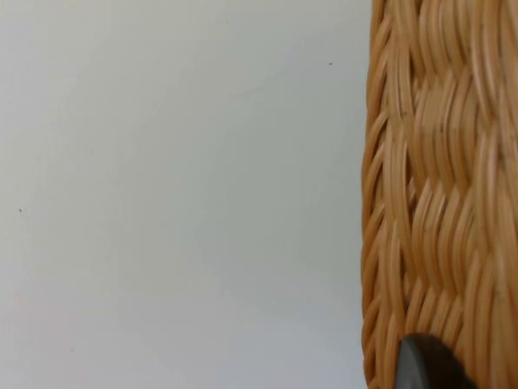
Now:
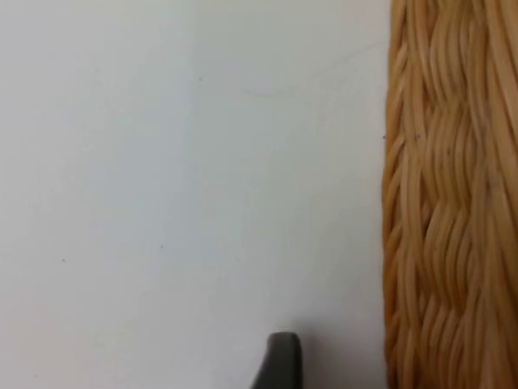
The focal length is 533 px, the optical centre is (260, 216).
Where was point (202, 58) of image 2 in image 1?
[226, 13]
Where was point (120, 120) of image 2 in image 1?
[182, 42]
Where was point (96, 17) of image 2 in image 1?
out of view
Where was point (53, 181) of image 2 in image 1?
[148, 68]
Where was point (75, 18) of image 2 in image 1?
out of view
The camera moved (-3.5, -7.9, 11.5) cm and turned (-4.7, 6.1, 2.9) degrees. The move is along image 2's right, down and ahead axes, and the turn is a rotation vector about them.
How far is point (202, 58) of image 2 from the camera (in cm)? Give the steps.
Match in image 1: (226, 13)
Lens distortion: small
Without the rotation = (226, 13) rotated by (4.7, -6.1, -2.9) degrees = (154, -39)
Shift in y = -39 - 58 = -97 px
Pixels from centre = -39 - 216 = -255 px
Depth = (focal length · move down - pixels from centre · move ahead) / shift = (533 · (-7.9) - (-255) · 11.5) / (-97) = (-4210.7 - (-2932.5)) / (-97) = -1278.2 / (-97) = 13.2 cm
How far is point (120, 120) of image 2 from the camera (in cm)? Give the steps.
Match in image 1: (182, 42)
Lens distortion: small
Without the rotation = (182, 42) rotated by (4.7, -6.1, -2.9) degrees = (109, -7)
Shift in y = -7 - 120 = -127 px
Pixels from centre = -7 - 216 = -223 px
Depth = (focal length · move down - pixels from centre · move ahead) / shift = (533 · (-7.9) - (-223) · 11.5) / (-127) = (-4210.7 - (-2564.5)) / (-127) = -1646.2 / (-127) = 13.0 cm
